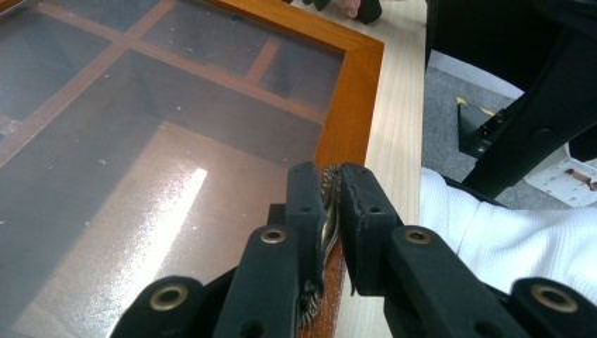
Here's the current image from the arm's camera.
How far off is pixel (242, 237) from whoever took this picture? Use cm. Answer in JSON.
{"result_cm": 16.8}
what depth is pixel (106, 238) at
Use cm. Answer in JSON.
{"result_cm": 14.3}
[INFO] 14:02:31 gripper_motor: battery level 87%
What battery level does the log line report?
The log line reports a battery level of 87%.
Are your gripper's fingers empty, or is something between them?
Something metallic is held between them.
Is it the case that pixel (102, 203) is closer to the camera than the white sleeve at (508, 233)? Answer in JSON.
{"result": true}
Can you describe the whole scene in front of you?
A wood-framed case with a clear top and divided compartments sits on a pale wooden surface, with light reflecting off it. My black gripper fingers reach in from the bottom, with a shiny metallic item between them. White ribbed fabric, dark equipment and a grey floor are visible on the right.
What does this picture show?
Black gripper fingers are holding a small metallic, chain-like item over the wooden edge of a glass-topped display case or frame.
